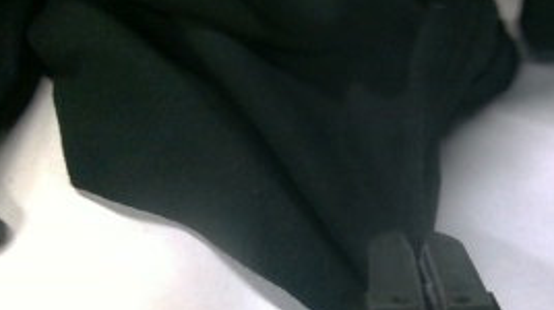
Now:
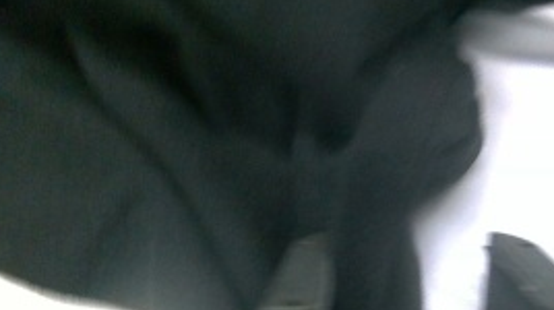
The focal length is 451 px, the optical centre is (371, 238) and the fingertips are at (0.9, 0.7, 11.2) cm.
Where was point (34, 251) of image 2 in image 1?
[116, 173]
